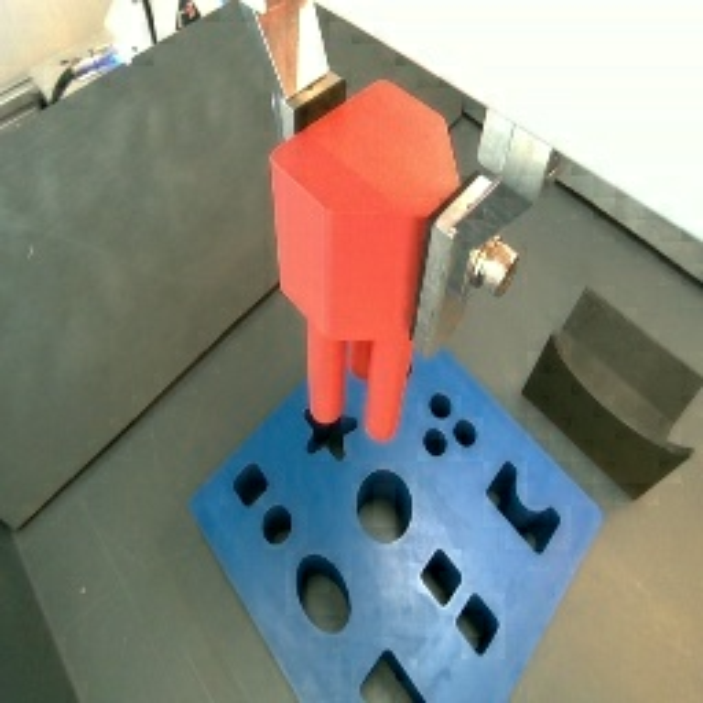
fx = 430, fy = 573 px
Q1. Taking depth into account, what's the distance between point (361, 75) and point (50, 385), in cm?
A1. 45.9 centimeters

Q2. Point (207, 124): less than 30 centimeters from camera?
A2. no

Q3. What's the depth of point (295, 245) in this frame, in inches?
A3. 5.2 inches

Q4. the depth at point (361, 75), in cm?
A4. 57.5 centimeters

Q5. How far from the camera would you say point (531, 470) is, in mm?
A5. 335 millimeters

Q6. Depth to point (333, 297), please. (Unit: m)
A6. 0.129 meters

